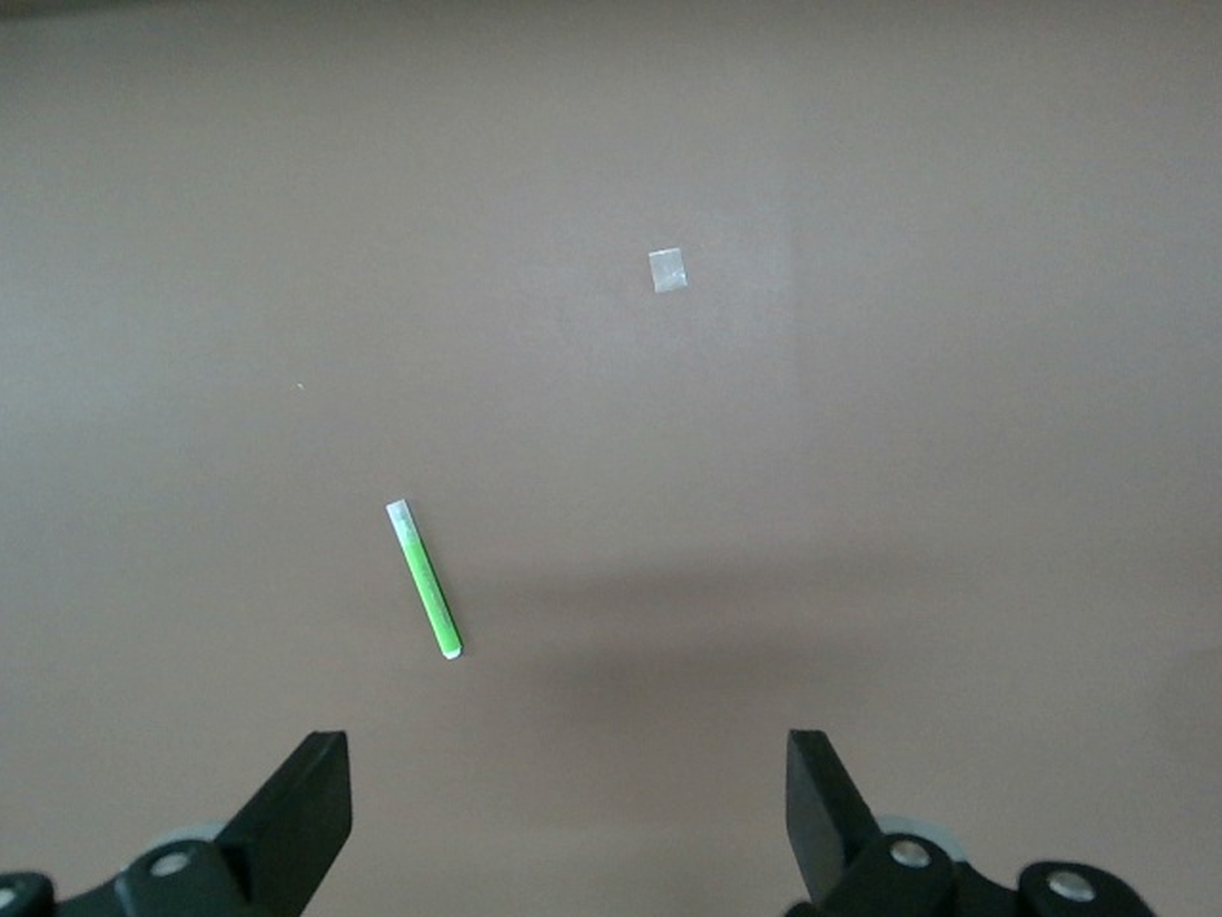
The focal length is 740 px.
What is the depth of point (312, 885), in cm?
13.0
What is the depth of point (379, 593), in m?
0.590
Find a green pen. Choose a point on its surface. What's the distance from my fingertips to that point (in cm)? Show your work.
Where the fingertips would meet: pixel (570, 746), depth ≈ 16.4 cm
Green pen: pixel (401, 516), depth ≈ 57.9 cm
Forward = object depth - fingertip depth = 57.9 - 16.4 = 41.5 cm
Right of the fingertips ≈ -15.8 cm
Down from the fingertips ≈ -2.3 cm
Total distance = √(forward² + right² + down²) = √(41.5² + (-15.8)² + (-2.3)²) = 44.5 cm
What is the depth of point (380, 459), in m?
0.580
